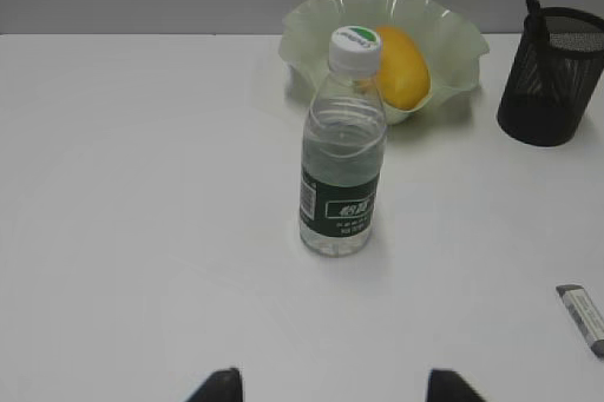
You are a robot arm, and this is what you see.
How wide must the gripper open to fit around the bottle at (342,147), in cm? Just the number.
5
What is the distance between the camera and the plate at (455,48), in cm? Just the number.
61
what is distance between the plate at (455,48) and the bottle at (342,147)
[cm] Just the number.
30
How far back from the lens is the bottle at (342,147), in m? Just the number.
0.38
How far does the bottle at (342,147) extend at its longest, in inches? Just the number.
7
